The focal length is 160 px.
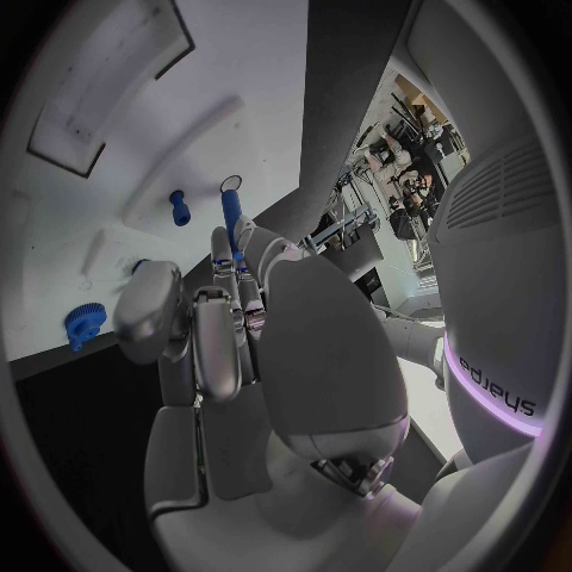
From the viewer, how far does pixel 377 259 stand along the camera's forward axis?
1325 mm

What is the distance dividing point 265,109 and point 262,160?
0.165 feet

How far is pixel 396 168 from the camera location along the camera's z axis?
190.7cm

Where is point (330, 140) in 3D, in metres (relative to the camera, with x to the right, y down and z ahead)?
(0.065, -0.154, 0.175)

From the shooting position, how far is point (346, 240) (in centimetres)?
136.4

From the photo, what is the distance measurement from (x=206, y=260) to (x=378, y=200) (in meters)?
3.349

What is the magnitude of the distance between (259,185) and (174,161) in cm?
10.8

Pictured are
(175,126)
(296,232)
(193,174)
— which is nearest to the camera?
(175,126)

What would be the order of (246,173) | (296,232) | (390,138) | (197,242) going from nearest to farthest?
(246,173) < (197,242) < (296,232) < (390,138)

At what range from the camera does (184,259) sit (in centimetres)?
20.6

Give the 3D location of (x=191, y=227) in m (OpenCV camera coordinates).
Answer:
(-0.099, -0.051, 0.156)

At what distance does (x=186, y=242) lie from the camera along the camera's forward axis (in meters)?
0.175

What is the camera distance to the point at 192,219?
0.483 feet

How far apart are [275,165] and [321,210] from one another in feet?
1.045

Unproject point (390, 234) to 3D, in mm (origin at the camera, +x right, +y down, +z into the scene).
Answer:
(2188, -819, 2748)

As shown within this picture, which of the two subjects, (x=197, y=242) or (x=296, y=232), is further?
(x=296, y=232)

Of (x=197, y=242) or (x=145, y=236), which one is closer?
(x=145, y=236)

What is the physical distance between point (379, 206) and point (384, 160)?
75.9cm

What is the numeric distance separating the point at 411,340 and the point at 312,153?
41.8 centimetres

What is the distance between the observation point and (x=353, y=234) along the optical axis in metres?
1.350

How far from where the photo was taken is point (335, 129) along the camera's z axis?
0.519 feet

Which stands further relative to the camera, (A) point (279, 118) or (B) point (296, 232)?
(B) point (296, 232)

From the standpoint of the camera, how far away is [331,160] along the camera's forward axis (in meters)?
0.224
